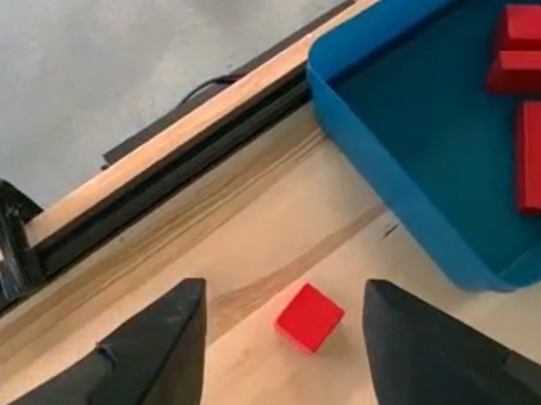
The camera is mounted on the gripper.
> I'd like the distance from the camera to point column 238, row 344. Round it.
around 13 inches
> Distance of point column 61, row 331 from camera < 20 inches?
yes
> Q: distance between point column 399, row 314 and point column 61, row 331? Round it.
around 12 inches
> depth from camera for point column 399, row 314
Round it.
around 4 inches
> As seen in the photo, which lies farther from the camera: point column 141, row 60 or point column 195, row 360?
point column 141, row 60
